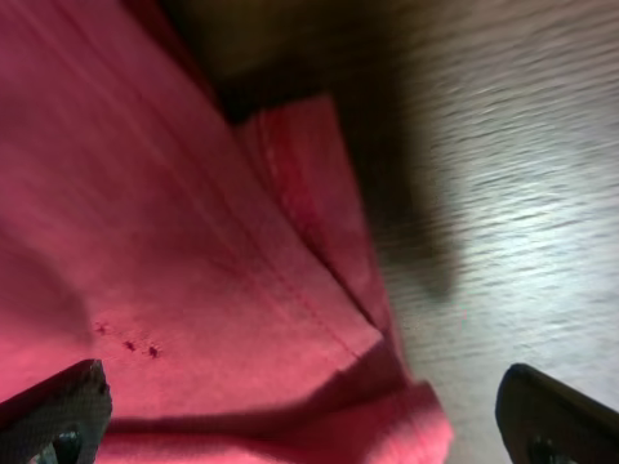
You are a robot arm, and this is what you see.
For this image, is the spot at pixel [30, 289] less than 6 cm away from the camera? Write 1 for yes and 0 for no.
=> 0
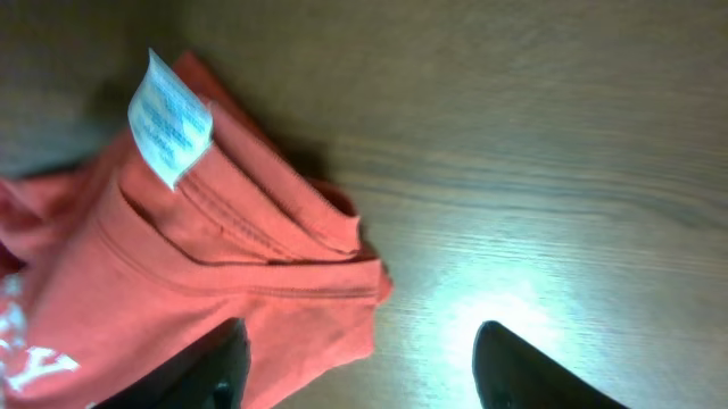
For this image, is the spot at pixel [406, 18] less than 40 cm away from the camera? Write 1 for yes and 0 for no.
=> 1
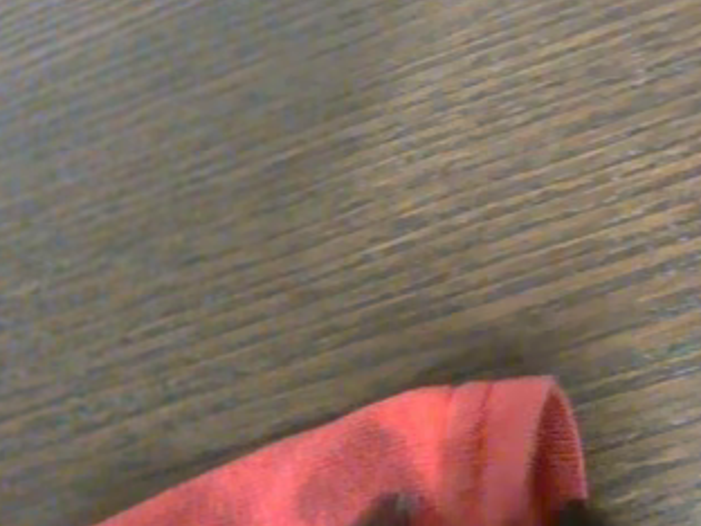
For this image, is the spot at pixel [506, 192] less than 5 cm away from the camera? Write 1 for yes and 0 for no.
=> 0
